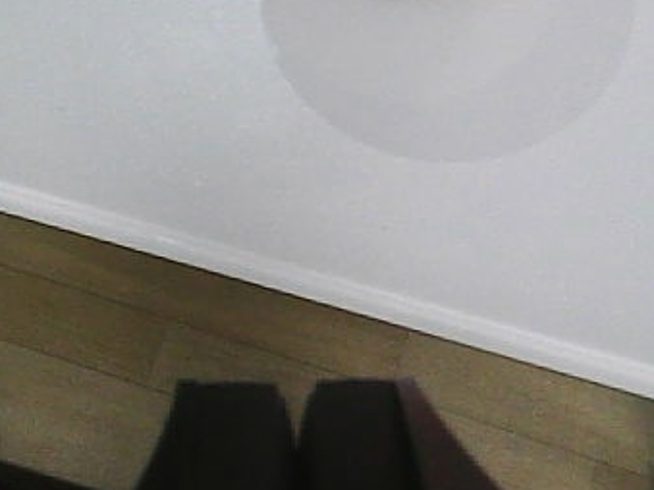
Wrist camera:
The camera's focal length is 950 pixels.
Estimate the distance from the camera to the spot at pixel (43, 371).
1110 millimetres
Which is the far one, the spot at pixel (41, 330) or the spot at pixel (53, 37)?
the spot at pixel (41, 330)
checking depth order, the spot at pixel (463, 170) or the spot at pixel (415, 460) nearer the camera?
the spot at pixel (415, 460)
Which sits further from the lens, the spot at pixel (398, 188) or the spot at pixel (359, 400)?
the spot at pixel (398, 188)
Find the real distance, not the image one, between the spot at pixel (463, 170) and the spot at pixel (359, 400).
237 millimetres
